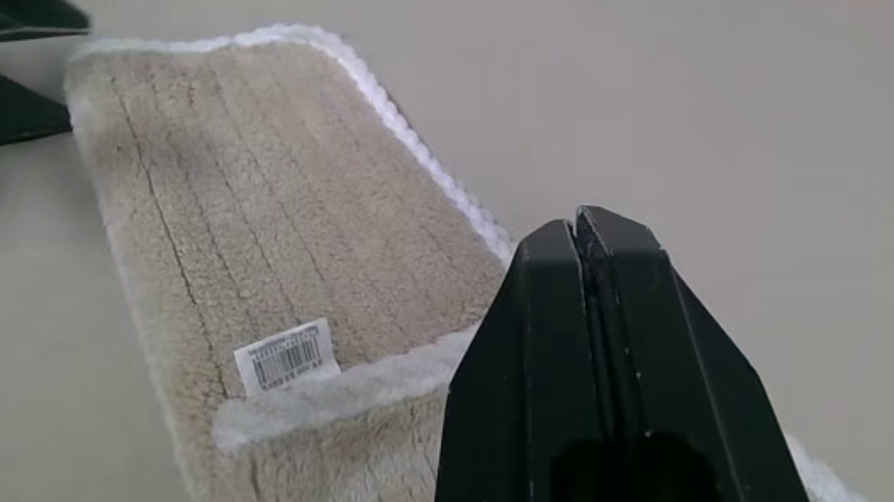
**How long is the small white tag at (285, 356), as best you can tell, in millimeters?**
roughly 24 mm

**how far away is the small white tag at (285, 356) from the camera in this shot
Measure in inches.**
roughly 7.0 in

